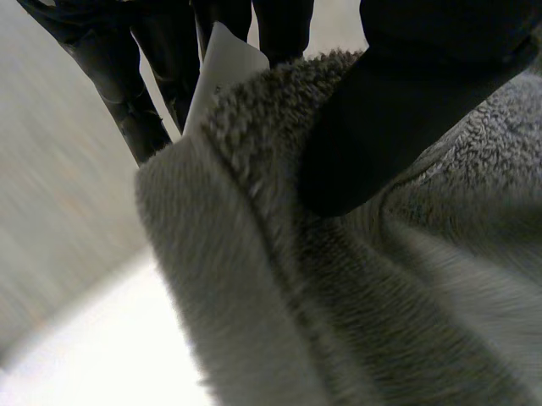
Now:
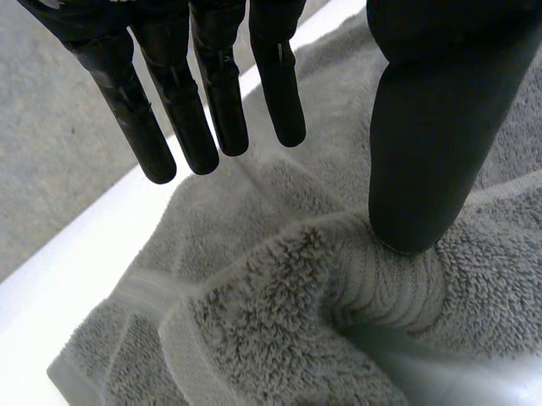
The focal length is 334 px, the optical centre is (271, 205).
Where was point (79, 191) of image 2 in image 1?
[132, 239]
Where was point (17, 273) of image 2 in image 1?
[73, 304]
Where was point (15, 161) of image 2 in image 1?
[88, 211]
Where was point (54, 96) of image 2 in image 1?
[126, 163]
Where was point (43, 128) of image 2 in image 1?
[113, 186]
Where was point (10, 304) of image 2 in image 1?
[66, 332]
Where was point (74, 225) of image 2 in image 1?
[124, 268]
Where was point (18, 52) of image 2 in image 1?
[106, 130]
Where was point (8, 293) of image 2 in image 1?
[65, 321]
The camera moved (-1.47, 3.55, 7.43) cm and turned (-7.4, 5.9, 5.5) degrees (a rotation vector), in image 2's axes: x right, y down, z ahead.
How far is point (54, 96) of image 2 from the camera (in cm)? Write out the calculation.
Match in image 1: (126, 163)
Lens distortion: small
With the camera's turn undone = (126, 163) rotated by (7.4, -5.9, -5.5) degrees = (73, 132)
Disparity in y = 132 - 96 = 36 px
Pixels from centre = 132 - 205 = -73 px
Depth = (focal length * move down - pixels from centre * move ahead) / disparity = (334 * 3.55 - (-73) * 7.43) / 36 = (1185.7 - (-542.39)) / 36 = 1728.09 / 36 = 48.0 cm
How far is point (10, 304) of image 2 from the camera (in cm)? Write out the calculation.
Match in image 1: (66, 332)
Lens distortion: small
With the camera's turn undone = (66, 332) rotated by (7.4, -5.9, -5.5) degrees = (38, 312)
Disparity in x = 38 - 10 = 28 px
Pixels from centre = 38 - 271 = -233 px
Depth = (focal length * move right - pixels from centre * move ahead) / disparity = (334 * (-1.47) - (-233) * 7.43) / 28 = (-490.98 - (-1731.19)) / 28 = 1240.21 / 28 = 44.3 cm
